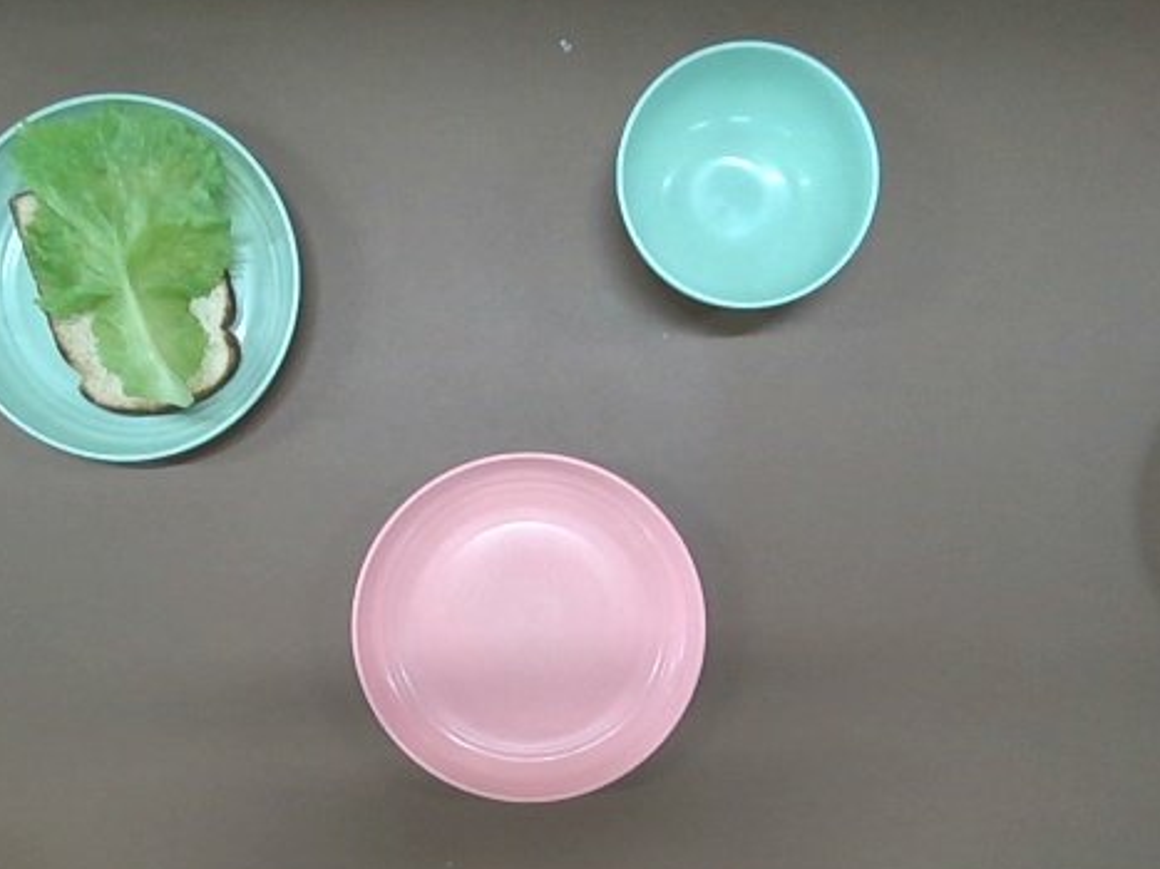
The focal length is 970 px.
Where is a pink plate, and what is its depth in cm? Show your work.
Pixel: (530, 594)
Opposite edges: (353, 628), (704, 628)
Apparent size = 704 - 353 = 351 px
Actual size ≈ 19.6 cm
Distance from the camera = focal length · actual size / apparent size = 970 · 19.6 / 351 = 54.2 cm
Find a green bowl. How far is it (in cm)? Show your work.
Pixel: (748, 157)
Opposite edges: (747, 40), (747, 306)
Apparent size = 306 - 40 = 266 px
Actual size ≈ 13.5 cm
Distance from the camera = focal length · actual size / apparent size = 970 · 13.5 / 266 = 49.2 cm
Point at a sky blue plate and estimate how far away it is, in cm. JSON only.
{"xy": [3, 343], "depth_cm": 54.0}
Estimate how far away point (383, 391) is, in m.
0.555
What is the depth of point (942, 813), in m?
0.567
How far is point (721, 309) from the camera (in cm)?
54.8
